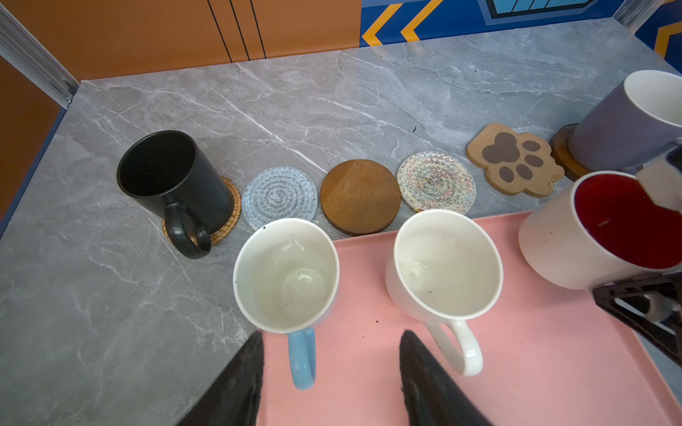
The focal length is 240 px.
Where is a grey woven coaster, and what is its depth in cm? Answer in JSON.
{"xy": [280, 194], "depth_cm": 33.4}
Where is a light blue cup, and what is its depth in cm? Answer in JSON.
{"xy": [302, 283], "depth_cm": 27.8}
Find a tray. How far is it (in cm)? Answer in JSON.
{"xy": [569, 369], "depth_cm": 23.6}
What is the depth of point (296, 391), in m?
0.237
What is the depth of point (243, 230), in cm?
31.9
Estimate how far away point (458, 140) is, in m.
0.373
